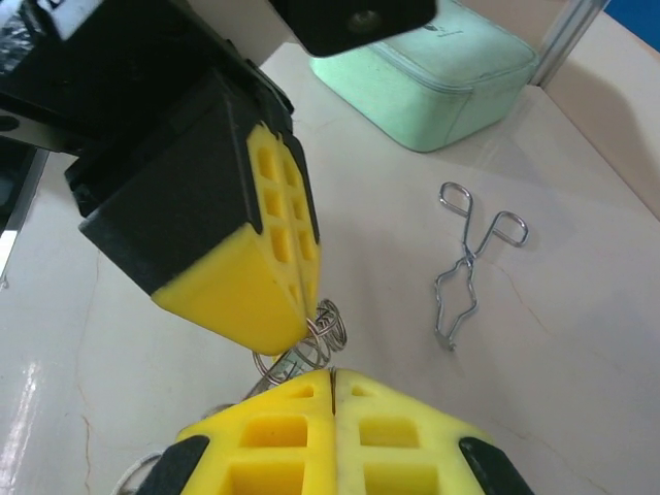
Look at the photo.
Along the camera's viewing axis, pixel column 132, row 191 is 4in out.
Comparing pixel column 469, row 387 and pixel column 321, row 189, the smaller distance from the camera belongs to pixel column 469, row 387.
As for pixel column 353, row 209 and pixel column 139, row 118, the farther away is pixel column 353, row 209.
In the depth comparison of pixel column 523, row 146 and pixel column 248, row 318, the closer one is pixel column 248, row 318.
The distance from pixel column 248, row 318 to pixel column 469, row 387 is 10in.
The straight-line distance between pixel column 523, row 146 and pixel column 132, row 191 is 23in.
